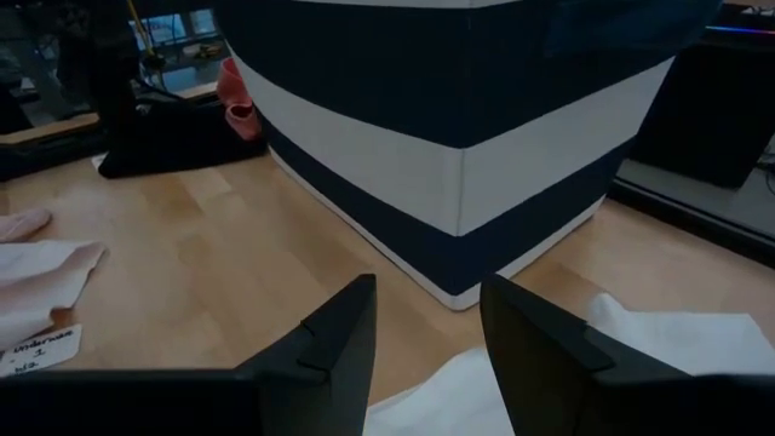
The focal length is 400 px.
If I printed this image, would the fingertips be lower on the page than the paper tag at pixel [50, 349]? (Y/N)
N

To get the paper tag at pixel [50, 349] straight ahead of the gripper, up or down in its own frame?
down

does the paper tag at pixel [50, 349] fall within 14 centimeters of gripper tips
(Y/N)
N

